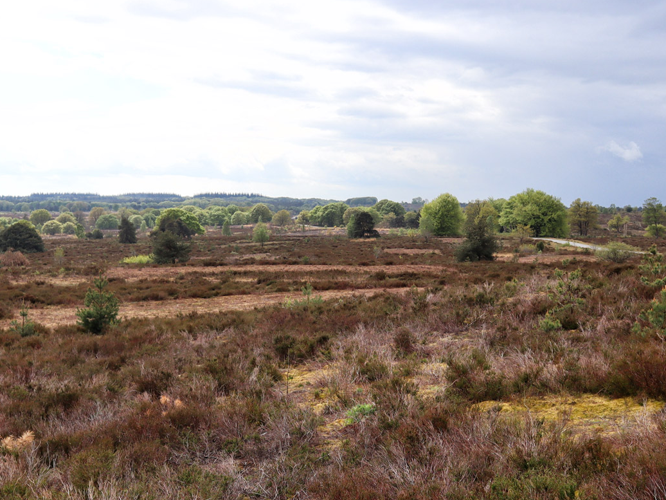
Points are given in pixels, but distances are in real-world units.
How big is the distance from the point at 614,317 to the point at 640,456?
7217 millimetres

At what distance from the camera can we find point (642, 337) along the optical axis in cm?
945

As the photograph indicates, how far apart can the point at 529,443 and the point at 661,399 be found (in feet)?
8.80

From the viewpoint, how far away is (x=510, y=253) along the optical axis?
183 ft

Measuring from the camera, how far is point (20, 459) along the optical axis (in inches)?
250

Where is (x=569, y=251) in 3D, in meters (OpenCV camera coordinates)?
(21.84, 0.23, 56.62)

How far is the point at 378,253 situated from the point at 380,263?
10.9 metres

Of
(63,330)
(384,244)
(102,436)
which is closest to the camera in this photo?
(102,436)

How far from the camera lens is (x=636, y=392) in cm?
747

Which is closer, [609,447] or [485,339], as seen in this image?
[609,447]

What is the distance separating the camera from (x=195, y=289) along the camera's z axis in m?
31.9

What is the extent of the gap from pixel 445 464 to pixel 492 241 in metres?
45.0

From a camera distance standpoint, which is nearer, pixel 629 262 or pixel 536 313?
pixel 536 313

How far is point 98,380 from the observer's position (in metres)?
11.0

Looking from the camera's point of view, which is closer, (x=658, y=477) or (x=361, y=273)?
(x=658, y=477)

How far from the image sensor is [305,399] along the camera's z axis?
29.3 ft

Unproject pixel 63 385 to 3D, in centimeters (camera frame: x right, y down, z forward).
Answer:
(-534, 268, 1061)

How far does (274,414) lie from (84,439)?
98.6 inches

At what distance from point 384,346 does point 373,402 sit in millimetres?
3156

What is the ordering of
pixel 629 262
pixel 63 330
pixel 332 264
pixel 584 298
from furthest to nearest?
pixel 332 264
pixel 629 262
pixel 63 330
pixel 584 298

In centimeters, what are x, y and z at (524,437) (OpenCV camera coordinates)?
(177, 178, 562)

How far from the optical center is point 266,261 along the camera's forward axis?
5047 cm

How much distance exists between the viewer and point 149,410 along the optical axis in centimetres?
800
